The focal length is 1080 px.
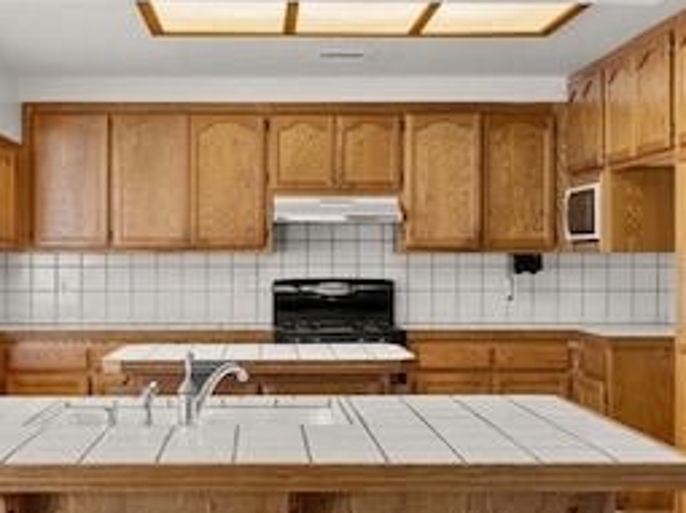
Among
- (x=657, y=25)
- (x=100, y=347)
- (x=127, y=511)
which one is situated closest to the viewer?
(x=127, y=511)

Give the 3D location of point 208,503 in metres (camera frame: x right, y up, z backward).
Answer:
(-0.30, -0.55, -2.41)

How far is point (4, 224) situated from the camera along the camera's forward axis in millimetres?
5694

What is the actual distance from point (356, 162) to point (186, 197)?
0.98 m

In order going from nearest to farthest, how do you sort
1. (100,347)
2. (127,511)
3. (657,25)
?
(127,511)
(657,25)
(100,347)

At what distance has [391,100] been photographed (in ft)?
20.1

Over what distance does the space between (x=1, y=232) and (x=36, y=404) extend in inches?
116

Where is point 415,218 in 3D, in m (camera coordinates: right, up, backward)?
(0.40, 0.21, -6.13)

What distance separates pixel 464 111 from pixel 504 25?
4.20 feet

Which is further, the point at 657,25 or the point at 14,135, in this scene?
the point at 14,135

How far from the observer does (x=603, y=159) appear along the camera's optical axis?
5485 mm

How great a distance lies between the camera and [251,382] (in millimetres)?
4490

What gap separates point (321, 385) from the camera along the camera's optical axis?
454 cm

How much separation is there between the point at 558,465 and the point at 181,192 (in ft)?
13.7

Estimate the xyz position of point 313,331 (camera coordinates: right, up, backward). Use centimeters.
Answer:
(-17, -43, -615)

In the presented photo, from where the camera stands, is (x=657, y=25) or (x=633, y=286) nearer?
(x=657, y=25)

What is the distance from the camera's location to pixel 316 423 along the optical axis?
2706mm

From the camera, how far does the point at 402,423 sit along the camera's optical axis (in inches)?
107

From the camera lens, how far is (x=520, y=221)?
6.18 m

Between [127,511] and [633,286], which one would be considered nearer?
[127,511]

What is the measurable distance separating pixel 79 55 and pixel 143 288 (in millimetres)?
1632

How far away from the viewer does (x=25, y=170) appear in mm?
5997

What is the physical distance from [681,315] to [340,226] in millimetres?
2427
